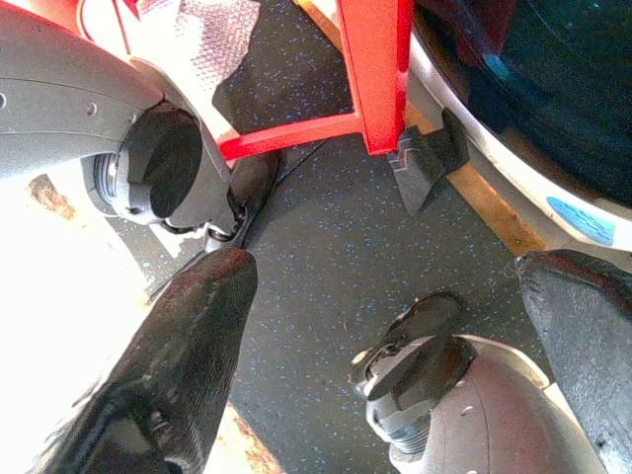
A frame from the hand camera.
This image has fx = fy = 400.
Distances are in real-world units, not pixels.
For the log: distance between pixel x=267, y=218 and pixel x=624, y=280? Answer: 22.4 in.
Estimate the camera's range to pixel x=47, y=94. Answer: 6.7 in.
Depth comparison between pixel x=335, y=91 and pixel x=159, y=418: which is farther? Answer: Pixel x=335, y=91.
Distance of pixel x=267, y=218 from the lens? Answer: 24.6 in.
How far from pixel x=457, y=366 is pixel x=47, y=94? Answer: 9.9 in.
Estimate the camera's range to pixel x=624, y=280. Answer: 2.9 in.
